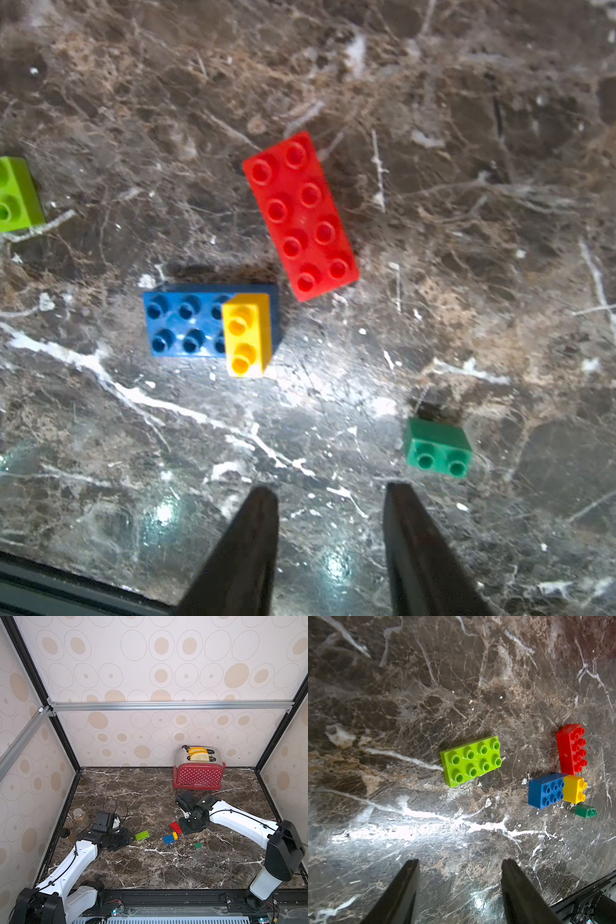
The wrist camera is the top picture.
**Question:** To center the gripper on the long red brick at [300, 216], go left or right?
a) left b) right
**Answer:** a)

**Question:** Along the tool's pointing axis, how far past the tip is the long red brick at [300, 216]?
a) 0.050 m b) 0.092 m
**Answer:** b)

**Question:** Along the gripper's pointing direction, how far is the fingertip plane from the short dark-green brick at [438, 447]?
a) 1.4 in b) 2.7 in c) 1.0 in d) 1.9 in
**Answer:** b)

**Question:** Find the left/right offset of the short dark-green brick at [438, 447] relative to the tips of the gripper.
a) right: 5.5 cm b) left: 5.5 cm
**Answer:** a)

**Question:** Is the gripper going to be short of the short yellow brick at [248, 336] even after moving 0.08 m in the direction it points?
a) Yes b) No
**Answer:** b)

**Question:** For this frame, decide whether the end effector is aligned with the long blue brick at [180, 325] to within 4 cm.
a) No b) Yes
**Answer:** a)

